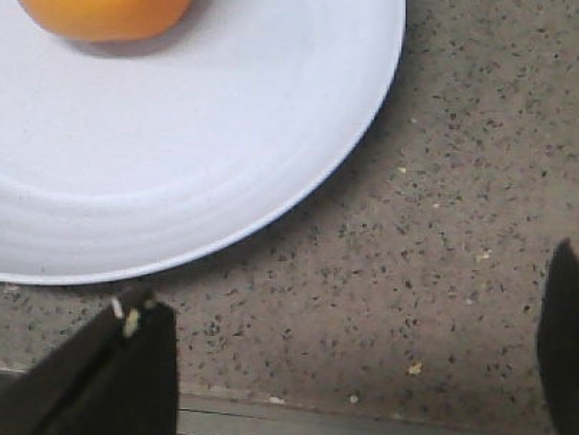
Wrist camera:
lateral move to align with the plate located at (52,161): left by 11.0 centimeters
the plate ahead of fingertips along the gripper's pointing direction: 14.3 centimeters
